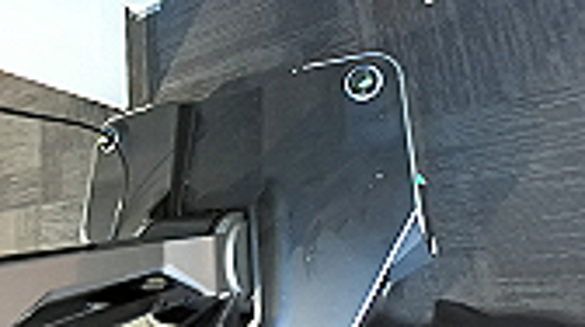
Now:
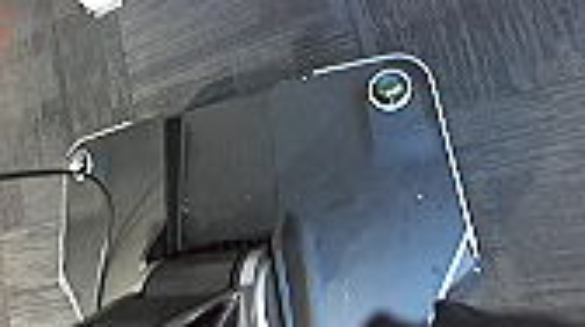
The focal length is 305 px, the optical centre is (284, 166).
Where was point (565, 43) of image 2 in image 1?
[556, 54]
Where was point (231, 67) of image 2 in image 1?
[248, 67]
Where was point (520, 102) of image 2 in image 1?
[509, 109]
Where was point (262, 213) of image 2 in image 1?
[250, 187]
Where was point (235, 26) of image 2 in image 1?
[253, 30]
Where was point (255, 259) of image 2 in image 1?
[232, 217]
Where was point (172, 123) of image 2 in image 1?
[185, 108]
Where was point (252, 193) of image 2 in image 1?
[243, 169]
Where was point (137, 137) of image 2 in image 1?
[156, 118]
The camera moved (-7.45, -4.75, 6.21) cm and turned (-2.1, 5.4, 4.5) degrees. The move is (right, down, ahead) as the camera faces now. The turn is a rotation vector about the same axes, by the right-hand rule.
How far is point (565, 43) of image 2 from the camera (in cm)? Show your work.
Match in image 1: (556, 54)
Lens distortion: small
Corrected for the turn = (556, 54) rotated by (2.1, -5.4, -4.5) degrees = (503, 31)
Parallax in x = 503 - 565 = -62 px
Pixels from centre = 503 - 284 = 219 px
Depth = (focal length * move right - pixels from centre * move ahead) / parallax = (305 * (-7.45) - 219 * 6.21) / (-62) = (-2272.25 - 1359.99) / (-62) = -3632.24 / (-62) = 58.6 cm
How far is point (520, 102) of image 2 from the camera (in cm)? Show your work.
Match in image 1: (509, 109)
Lens distortion: small
Corrected for the turn = (509, 109) rotated by (2.1, -5.4, -4.5) degrees = (464, 86)
Parallax in x = 464 - 520 = -56 px
Pixels from centre = 464 - 284 = 180 px
Depth = (focal length * move right - pixels from centre * move ahead) / parallax = (305 * (-7.45) - 180 * 6.21) / (-56) = (-2272.25 - 1117.8) / (-56) = -3390.05 / (-56) = 60.5 cm
